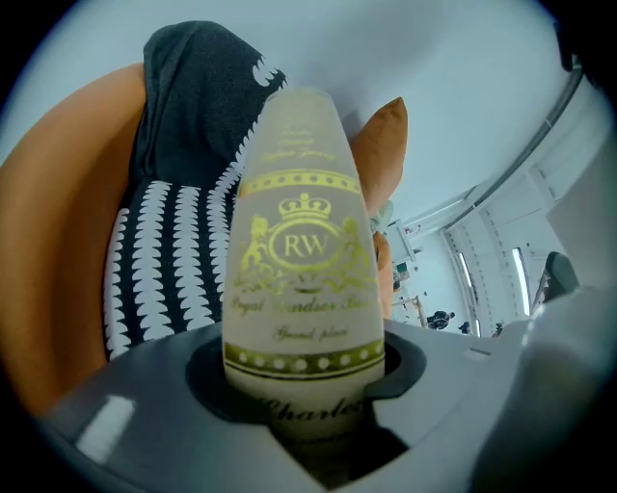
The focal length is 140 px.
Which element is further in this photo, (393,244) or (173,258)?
(393,244)

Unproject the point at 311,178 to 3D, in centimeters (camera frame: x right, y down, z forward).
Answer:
(0.2, -3.0, 6.2)

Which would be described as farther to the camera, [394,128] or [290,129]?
[394,128]

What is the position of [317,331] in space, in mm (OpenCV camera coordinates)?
(3, 29, 44)

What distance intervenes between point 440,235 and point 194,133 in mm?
5988

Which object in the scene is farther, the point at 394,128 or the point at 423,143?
the point at 423,143

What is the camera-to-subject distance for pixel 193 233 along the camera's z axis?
23.1 centimetres

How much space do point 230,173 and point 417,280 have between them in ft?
18.80

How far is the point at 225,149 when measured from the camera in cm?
23.9

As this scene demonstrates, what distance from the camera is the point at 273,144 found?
7.1 cm

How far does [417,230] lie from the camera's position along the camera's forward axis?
5.138ft

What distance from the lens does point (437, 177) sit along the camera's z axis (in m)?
0.78

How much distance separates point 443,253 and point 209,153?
601.2 centimetres

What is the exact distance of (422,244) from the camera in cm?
415.3

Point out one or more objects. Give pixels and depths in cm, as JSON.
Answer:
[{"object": "book", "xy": [304, 270], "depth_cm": 5.0}]

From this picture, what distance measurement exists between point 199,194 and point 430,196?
1.64 metres

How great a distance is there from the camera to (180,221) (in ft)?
0.71

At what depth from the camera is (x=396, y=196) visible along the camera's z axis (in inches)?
36.10
